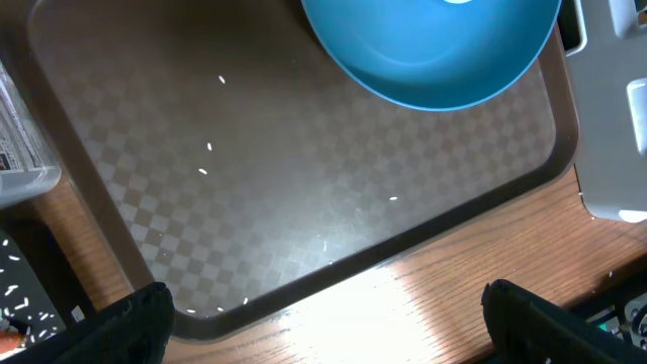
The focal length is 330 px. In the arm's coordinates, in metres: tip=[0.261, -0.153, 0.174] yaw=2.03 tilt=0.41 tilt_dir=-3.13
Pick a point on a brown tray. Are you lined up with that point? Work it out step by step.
Brown tray: pixel (264, 180)
Going straight down, the gripper lands at: (283, 203)
Offset right in the image ≈ -0.016 m
Offset up in the image ≈ 0.019 m
Image right, in the arm's axes = (cos(yaw), sin(yaw)) = (cos(2.03), sin(2.03)) = (-0.443, 0.896)
Image up, in the arm's axes = (-sin(yaw), cos(yaw)) = (-0.896, -0.443)
Move = offset right · image right + offset up · image up = -0.016 · (-0.443, 0.896) + 0.019 · (-0.896, -0.443) = (-0.010, -0.023) m
New position = tip + move = (0.261, -0.153) + (-0.010, -0.023) = (0.251, -0.176) m
Length of the move = √((-0.010)² + (-0.023)²) = 0.025 m
Lined up (within 0.02 m)? 0.025 ≥ 0.02, so no
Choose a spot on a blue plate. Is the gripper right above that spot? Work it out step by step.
Blue plate: pixel (437, 54)
Going straight down, the gripper lands at: (283, 203)
Offset right in the image ≈ 0.129 m
Offset up in the image ≈ 0.128 m
Image right, in the arm's axes = (cos(yaw), sin(yaw)) = (cos(2.03), sin(2.03)) = (-0.443, 0.896)
Image up, in the arm's axes = (-sin(yaw), cos(yaw)) = (-0.896, -0.443)
Move = offset right · image right + offset up · image up = 0.129 · (-0.443, 0.896) + 0.128 · (-0.896, -0.443) = (-0.172, 0.059) m
New position = tip + move = (0.261, -0.153) + (-0.172, 0.059) = (0.089, -0.094) m
Length of the move = √((-0.172)² + 0.059²) = 0.182 m
Lined up (within 0.02 m)? 0.182 ≥ 0.02, so no
